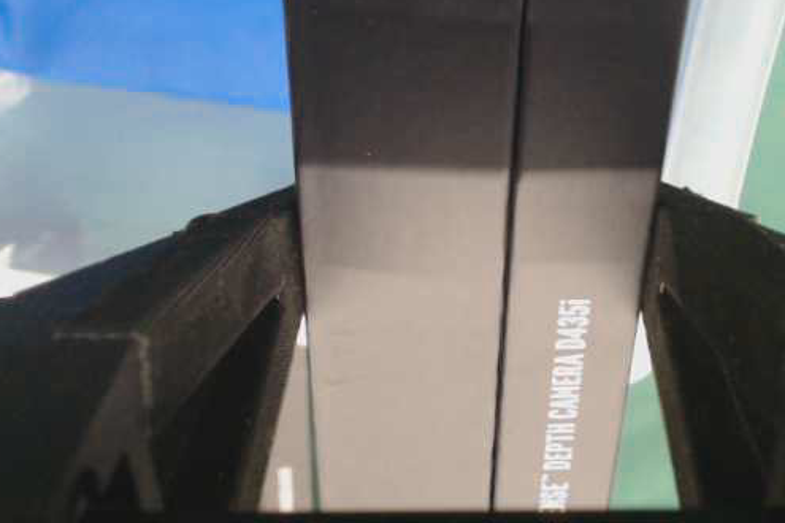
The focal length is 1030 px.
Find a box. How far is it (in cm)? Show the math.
Location: (482, 80)
Edge pixels: (294, 137), (666, 137)
Span in the image = 666 - 294 = 372 px
True span ≈ 4.5 cm
Depth = focal length × true span / span in the image = 1030 × 4.5 / 372 = 12.5 cm
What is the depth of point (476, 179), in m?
0.127
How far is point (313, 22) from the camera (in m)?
0.113
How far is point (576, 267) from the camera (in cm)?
14.3
